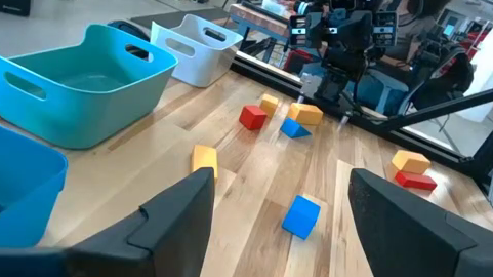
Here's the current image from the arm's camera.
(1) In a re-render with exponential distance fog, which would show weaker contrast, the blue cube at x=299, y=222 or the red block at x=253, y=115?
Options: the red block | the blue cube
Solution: the red block
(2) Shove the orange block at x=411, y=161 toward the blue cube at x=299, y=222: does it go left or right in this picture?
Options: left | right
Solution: left
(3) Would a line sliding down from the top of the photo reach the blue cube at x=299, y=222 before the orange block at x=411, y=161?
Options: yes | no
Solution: no
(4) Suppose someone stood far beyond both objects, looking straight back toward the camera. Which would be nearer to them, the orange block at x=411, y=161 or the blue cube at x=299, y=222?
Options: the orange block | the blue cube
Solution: the orange block
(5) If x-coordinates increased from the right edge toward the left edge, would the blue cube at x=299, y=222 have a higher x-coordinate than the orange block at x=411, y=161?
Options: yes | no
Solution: yes
